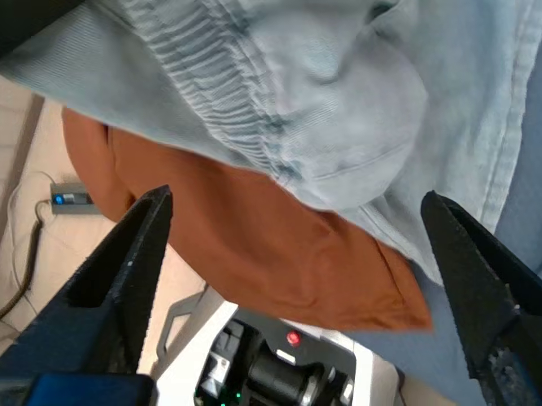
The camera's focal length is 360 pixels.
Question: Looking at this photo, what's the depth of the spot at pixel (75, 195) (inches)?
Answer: 54.5

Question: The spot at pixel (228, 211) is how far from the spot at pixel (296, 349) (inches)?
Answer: 20.1

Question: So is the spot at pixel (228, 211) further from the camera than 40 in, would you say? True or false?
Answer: False.

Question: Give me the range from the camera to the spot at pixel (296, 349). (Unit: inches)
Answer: 31.2

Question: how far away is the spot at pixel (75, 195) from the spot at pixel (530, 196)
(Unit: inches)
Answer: 57.4

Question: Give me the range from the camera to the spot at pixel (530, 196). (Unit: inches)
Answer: 11.4

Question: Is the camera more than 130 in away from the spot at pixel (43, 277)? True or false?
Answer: False.

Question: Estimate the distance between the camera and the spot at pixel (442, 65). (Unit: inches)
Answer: 12.0

